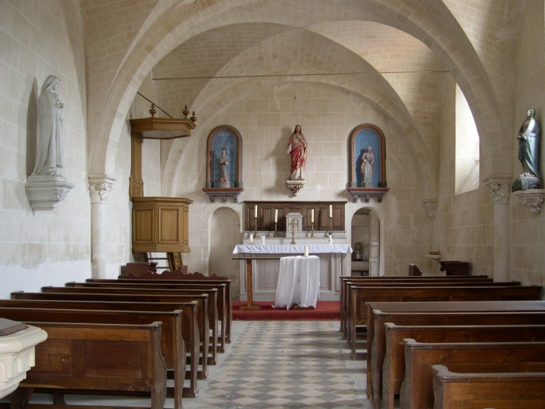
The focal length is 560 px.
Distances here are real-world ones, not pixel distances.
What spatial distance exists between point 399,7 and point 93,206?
6.33 metres

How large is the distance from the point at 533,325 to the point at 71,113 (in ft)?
24.3

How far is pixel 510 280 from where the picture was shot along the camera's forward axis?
349 inches

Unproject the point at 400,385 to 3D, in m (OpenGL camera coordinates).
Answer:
(1.03, -1.45, -4.48)

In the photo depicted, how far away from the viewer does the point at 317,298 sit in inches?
436

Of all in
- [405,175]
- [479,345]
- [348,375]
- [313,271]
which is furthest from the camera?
[405,175]

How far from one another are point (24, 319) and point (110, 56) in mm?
5752

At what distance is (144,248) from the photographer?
11.4m

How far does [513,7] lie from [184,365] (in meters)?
7.38

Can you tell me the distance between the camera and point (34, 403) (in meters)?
5.14

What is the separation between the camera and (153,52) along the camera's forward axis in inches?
396

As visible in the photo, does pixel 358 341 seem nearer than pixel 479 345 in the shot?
No

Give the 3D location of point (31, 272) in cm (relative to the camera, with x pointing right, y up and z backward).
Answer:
(-326, -92, -755)

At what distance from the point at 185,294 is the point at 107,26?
5.10m

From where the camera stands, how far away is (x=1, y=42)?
271 inches

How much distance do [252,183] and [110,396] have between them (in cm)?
965

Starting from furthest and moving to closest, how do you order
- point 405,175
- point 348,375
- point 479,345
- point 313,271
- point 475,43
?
point 405,175 > point 313,271 > point 475,43 > point 348,375 > point 479,345

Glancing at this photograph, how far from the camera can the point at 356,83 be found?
14.5m

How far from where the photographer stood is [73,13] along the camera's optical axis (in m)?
9.07

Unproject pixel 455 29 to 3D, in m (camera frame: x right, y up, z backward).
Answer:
(3.02, 2.88, -9.16)

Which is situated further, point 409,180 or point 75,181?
point 409,180

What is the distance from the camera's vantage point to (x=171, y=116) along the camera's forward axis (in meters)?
13.7
